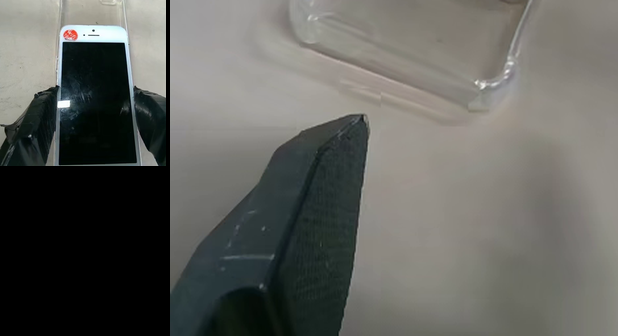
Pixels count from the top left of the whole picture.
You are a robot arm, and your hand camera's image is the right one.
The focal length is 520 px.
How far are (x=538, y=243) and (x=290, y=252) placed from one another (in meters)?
0.068

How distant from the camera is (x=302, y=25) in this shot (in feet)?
0.419

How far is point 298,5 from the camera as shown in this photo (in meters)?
0.129

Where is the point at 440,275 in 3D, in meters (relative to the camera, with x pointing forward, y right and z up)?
(0.110, 0.010, -0.022)

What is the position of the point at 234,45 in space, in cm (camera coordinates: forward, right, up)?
(12.3, -3.7, 2.9)

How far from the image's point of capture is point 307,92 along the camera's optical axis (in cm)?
12.2

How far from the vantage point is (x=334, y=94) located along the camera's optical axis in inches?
4.88

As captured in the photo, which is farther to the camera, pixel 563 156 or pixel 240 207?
pixel 563 156

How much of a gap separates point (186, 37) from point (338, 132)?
0.058 meters

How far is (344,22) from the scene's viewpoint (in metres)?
0.130

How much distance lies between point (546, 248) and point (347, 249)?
2.01 inches

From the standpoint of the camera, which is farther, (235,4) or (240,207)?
(235,4)

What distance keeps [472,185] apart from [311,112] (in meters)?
0.040

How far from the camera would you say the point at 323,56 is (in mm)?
127

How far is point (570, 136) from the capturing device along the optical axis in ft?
0.419

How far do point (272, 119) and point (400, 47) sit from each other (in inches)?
1.43

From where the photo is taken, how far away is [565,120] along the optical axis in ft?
0.425

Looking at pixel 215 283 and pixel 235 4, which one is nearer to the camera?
pixel 215 283

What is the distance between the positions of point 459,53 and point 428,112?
19 millimetres

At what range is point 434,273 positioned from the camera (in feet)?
0.362

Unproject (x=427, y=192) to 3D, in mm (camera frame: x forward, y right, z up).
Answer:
(119, 8, -5)
